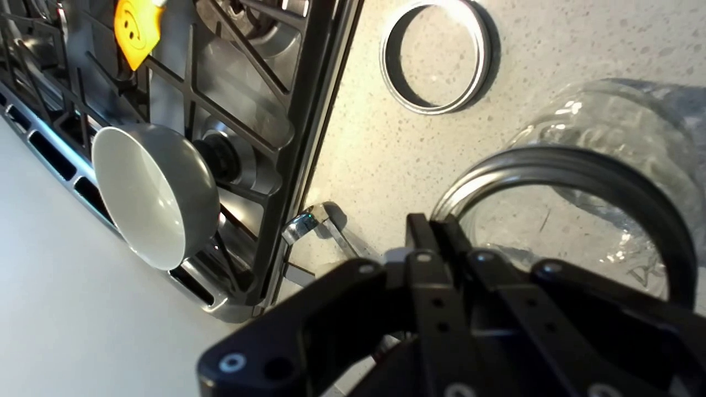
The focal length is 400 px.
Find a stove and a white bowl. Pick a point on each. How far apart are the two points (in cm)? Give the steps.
Stove: at (234, 83), depth ≈ 50.7 cm
White bowl: at (158, 189), depth ≈ 54.1 cm
Gap across the image ≈ 17.3 cm
Depth gap = 54.1 − 50.7 = 3.4 cm
Distance = √(gap across the image² + depth gap²) = √(17.3² + 3.4²) = 17.6 cm
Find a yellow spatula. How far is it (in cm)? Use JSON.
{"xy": [135, 17], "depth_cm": 43.0}
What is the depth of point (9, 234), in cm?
61.0
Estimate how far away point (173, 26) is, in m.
0.45
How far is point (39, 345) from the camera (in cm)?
51.8
